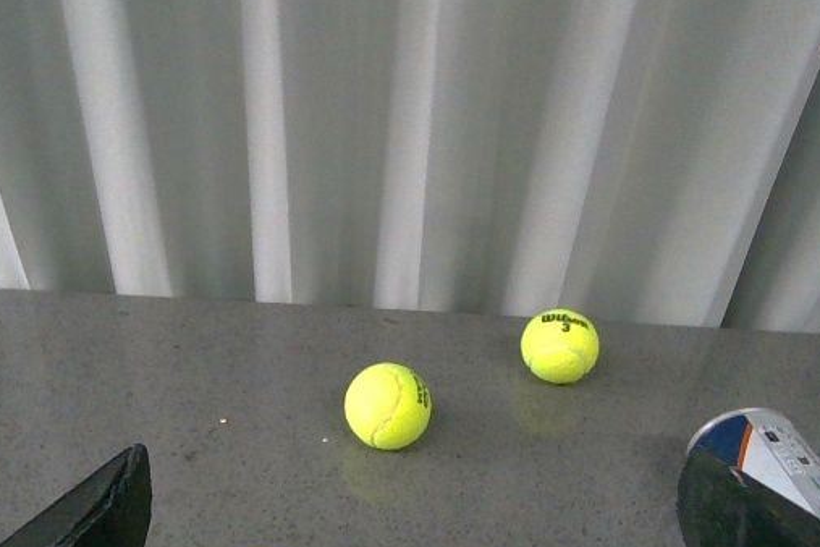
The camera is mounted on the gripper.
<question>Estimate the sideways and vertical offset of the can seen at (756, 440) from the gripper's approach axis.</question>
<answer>The in-plane displacement from the gripper axis to the can seen at (756, 440) amounts to 25.2 cm to the right and 19.3 cm down.</answer>
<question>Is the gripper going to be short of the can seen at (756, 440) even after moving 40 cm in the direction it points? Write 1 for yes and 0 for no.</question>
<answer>0</answer>
